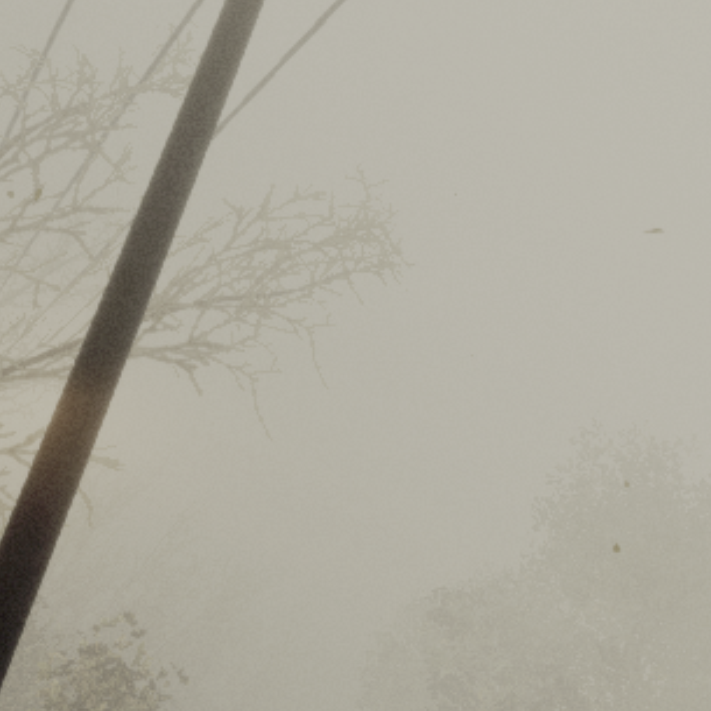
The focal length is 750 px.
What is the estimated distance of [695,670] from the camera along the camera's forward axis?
23.8 m

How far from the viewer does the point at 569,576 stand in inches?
1022

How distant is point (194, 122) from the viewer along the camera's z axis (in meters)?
4.98

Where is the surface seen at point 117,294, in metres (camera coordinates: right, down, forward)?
(-1.29, -0.33, 4.61)

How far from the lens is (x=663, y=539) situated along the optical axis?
2415cm

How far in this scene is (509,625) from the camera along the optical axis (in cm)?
2802

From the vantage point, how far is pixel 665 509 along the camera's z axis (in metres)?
26.2

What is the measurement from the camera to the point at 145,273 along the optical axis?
4686mm

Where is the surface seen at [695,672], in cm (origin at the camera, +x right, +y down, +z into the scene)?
(1178, 1098, 2368)

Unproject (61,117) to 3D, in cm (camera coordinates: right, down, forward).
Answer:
(-404, -339, 1184)

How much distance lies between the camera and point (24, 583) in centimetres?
415

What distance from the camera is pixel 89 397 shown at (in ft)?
14.5
